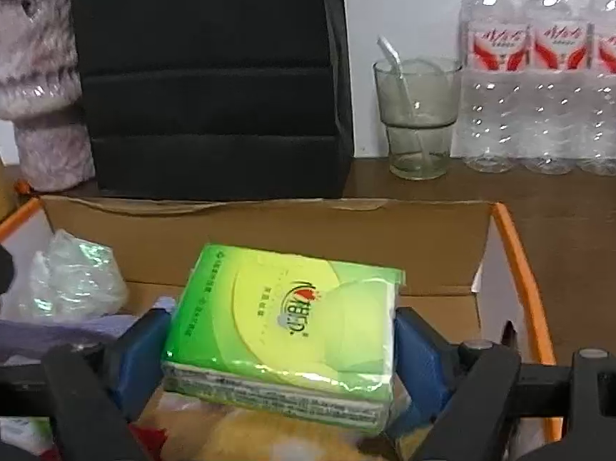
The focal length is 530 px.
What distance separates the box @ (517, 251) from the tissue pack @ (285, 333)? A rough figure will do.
About 18 cm.
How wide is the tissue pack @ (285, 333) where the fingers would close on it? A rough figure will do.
Best guess: 6 cm.
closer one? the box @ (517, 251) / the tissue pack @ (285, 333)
The tissue pack, by the look of it.
